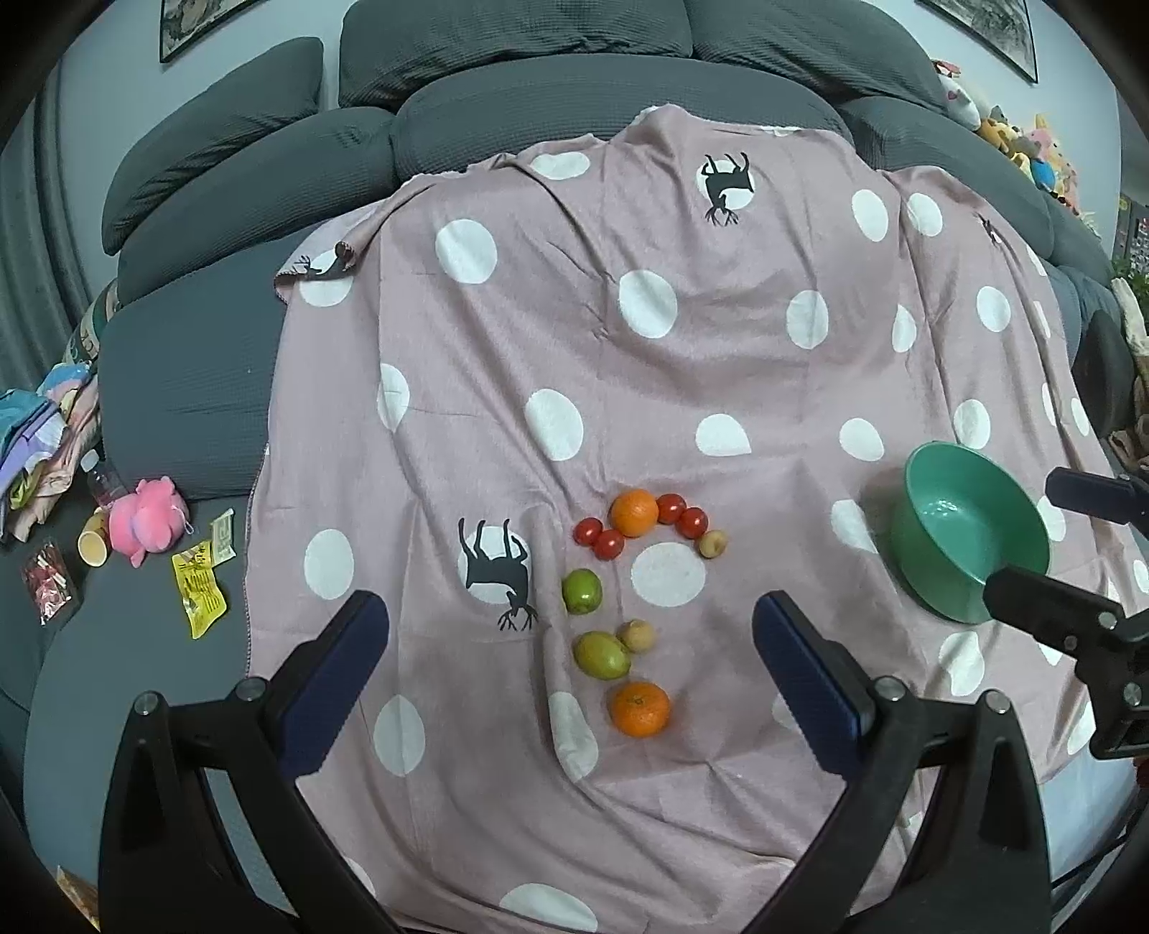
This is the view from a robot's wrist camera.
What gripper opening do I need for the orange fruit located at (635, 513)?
4.6 centimetres

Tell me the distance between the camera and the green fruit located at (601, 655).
30.7 centimetres

